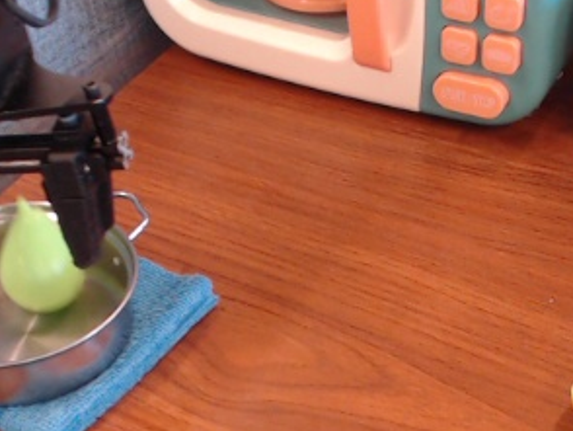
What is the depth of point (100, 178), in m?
0.419
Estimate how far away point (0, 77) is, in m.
0.398
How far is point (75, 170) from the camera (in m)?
0.402
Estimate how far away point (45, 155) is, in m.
0.406
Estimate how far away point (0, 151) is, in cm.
41.1
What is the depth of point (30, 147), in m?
0.410
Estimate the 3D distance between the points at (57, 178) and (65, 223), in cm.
2.0
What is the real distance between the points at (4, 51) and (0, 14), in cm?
1.2
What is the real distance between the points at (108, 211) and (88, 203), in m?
0.031
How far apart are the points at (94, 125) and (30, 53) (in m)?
0.043
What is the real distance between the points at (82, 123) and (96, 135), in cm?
0.8
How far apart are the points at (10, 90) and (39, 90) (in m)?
0.011
